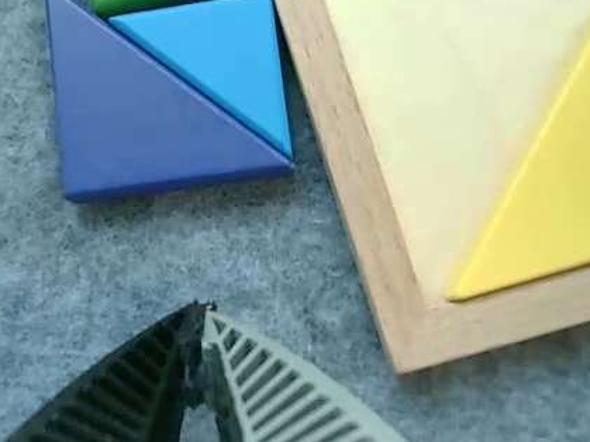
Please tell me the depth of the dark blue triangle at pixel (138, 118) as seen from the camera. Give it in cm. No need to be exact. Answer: 13 cm, roughly.
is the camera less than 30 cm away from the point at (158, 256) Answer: Yes.
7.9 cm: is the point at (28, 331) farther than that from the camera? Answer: Yes.
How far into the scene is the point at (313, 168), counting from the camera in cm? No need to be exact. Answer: The depth is 13 cm.
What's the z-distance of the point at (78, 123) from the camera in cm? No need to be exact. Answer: Approximately 13 cm.
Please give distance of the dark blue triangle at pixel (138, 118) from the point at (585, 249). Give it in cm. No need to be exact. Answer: ~9 cm
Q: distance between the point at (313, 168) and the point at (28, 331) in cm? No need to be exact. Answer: Close to 7 cm.
